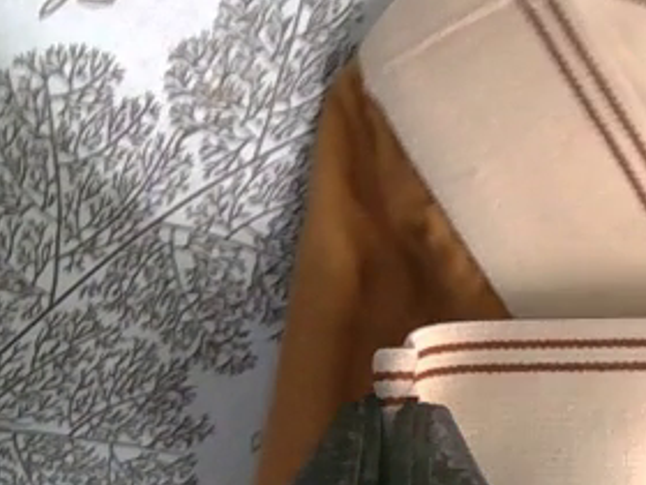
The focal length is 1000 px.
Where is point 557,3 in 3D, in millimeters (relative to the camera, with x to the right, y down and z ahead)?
(39, -39, 162)

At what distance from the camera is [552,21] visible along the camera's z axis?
162mm

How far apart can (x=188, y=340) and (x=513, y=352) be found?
0.063 m

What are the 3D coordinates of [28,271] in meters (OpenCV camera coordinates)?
(-0.048, 0.005, 0.169)

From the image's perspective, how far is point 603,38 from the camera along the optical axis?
16.1cm

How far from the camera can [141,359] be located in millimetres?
179

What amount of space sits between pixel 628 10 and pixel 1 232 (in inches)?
4.64

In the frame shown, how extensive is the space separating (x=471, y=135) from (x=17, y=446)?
9.5cm

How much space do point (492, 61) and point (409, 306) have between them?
43 millimetres

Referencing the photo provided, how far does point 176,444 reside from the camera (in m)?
0.186

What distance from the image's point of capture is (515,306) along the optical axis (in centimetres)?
15.9

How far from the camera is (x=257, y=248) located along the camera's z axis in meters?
0.180

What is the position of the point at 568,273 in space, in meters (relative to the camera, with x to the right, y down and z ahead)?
(0.040, 0.005, 0.158)

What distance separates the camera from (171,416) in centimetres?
18.4

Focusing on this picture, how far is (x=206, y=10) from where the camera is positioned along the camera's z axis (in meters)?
0.167

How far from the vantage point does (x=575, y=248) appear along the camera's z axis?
0.518ft

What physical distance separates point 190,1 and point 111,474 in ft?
0.279

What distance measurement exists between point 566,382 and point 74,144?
0.286ft
